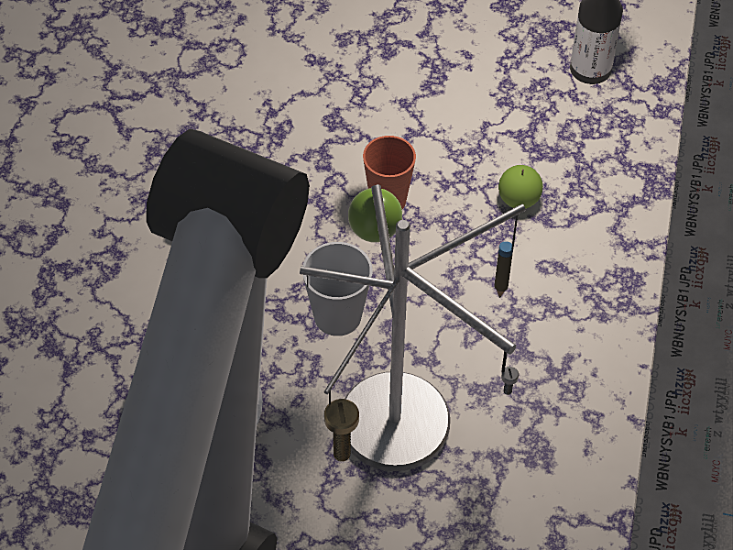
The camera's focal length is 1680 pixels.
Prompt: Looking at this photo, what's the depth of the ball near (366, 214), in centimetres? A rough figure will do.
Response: Approximately 202 centimetres

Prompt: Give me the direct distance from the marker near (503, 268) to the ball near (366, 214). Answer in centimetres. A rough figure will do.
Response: Approximately 18 centimetres

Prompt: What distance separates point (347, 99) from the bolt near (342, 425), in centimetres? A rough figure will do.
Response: Approximately 80 centimetres

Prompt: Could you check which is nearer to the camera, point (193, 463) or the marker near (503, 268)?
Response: Point (193, 463)

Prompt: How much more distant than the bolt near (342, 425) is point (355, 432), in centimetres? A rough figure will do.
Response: Approximately 34 centimetres

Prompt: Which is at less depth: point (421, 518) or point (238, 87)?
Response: Point (421, 518)

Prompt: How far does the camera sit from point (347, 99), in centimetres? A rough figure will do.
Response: Approximately 248 centimetres

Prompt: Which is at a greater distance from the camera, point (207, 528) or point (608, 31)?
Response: Point (608, 31)

